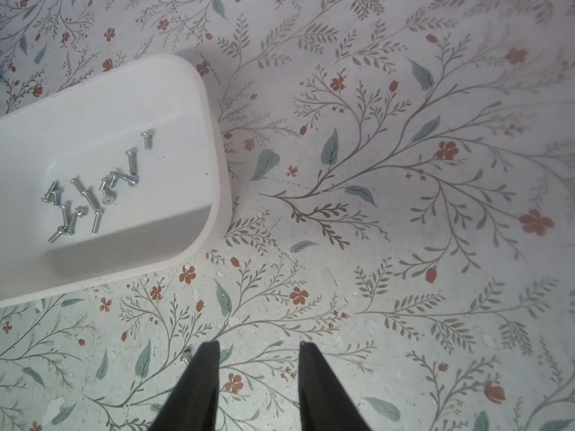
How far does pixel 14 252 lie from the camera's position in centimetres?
22.9

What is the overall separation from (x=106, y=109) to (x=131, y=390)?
0.250m

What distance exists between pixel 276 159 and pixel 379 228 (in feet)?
0.347

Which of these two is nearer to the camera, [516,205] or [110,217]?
[516,205]

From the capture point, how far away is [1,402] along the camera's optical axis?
239mm

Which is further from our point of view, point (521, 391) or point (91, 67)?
point (91, 67)

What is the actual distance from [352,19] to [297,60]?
61 mm

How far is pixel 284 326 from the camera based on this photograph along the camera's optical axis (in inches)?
8.66

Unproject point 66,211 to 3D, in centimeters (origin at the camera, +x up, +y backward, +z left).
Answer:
(0.4, -25.6, 24.3)

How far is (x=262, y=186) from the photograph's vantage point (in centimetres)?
24.0

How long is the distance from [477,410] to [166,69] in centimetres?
33.3

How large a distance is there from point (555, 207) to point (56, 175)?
0.464 meters

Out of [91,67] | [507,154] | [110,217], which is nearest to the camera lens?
[507,154]

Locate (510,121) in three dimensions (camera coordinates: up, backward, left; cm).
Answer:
(6.9, -22.4, -17.3)

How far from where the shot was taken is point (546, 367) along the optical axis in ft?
0.649

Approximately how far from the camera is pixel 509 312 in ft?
0.672

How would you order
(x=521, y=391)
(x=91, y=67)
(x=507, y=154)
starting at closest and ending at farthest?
1. (x=521, y=391)
2. (x=507, y=154)
3. (x=91, y=67)

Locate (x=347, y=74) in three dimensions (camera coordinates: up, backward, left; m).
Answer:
(0.122, -0.246, -0.054)

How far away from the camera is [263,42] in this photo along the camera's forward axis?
0.859ft

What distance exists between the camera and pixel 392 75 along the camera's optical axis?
24.0 centimetres

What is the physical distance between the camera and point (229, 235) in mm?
236

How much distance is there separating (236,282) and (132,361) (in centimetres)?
12.4
